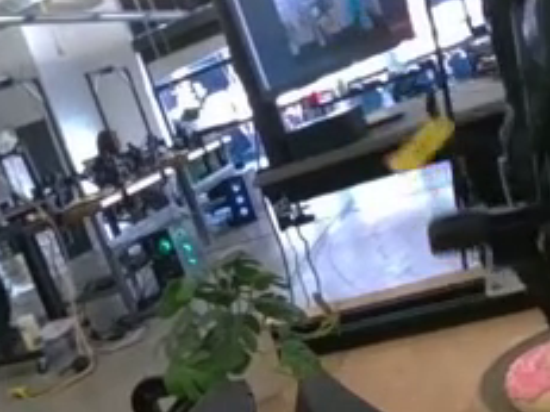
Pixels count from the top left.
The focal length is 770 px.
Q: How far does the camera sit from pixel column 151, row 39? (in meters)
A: 5.29m
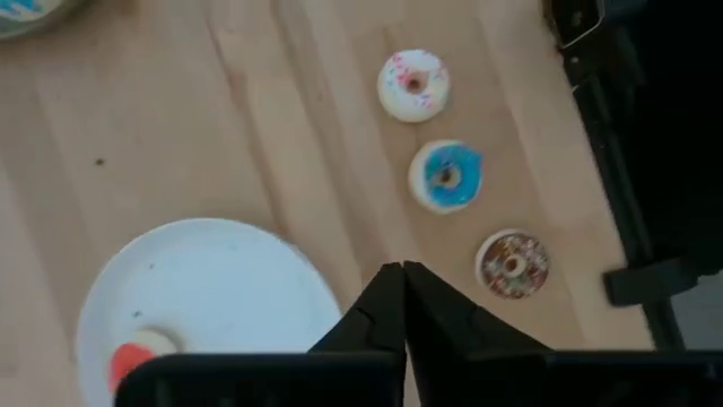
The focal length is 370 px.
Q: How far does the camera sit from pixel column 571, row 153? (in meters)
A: 0.26m
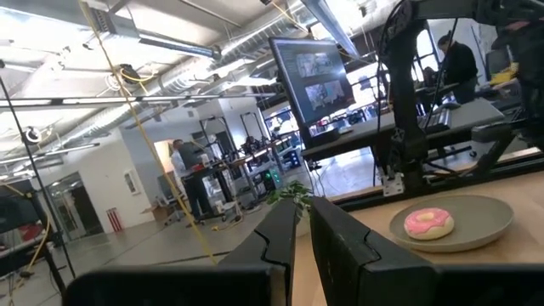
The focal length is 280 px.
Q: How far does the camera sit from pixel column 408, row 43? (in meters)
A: 0.58m
